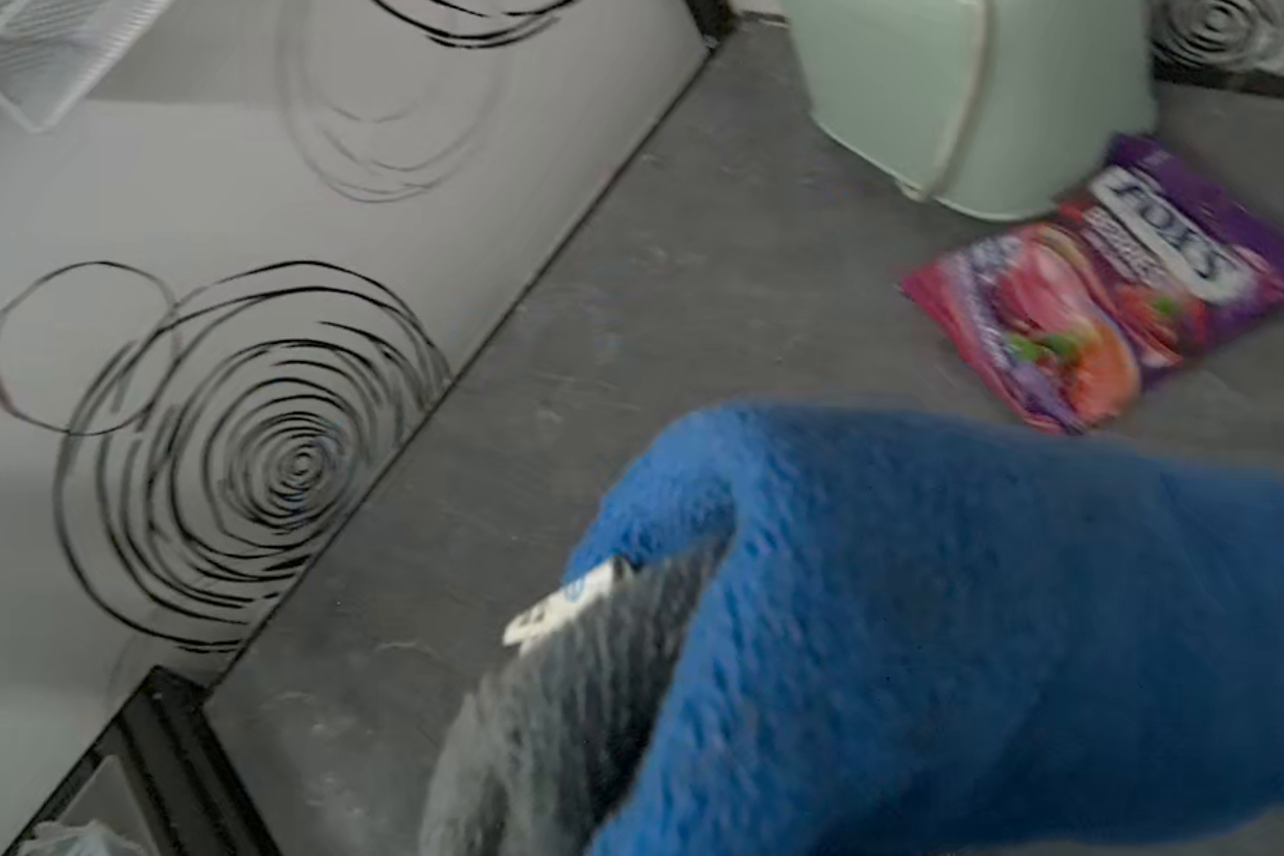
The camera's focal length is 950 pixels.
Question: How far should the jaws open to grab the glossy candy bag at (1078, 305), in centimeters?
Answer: I'd say 10.4 centimeters.

